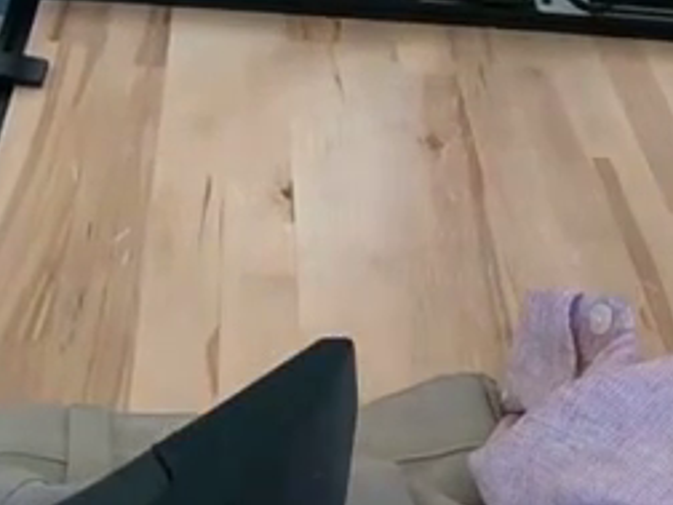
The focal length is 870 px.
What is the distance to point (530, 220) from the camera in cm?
57.9

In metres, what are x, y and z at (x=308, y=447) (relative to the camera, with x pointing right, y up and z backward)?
(-0.002, -0.019, -0.084)

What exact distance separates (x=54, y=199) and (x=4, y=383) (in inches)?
5.36

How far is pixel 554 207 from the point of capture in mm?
591

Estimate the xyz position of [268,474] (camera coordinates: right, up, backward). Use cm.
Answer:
(-0.5, -1.8, -7.3)

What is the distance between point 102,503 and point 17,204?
52.3cm

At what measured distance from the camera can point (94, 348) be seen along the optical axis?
0.488 m

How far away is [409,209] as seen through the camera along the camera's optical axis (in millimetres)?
579

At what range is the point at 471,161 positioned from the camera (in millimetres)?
615

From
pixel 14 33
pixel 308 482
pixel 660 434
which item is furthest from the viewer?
pixel 14 33

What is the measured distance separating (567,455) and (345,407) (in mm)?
232

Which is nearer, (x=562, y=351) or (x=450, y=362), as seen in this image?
(x=562, y=351)

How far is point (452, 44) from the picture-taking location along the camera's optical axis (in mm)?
715

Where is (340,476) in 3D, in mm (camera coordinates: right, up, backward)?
(1, -25, -98)

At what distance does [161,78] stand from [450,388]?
1.153ft

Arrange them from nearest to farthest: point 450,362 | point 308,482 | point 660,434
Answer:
point 308,482
point 660,434
point 450,362

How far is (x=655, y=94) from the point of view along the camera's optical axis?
2.272ft

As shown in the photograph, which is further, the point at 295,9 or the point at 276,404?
the point at 295,9

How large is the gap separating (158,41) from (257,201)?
0.187 meters

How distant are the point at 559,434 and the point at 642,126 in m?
0.418

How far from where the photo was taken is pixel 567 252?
1.844ft

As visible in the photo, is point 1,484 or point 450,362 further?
point 450,362

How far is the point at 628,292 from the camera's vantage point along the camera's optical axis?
54.2cm
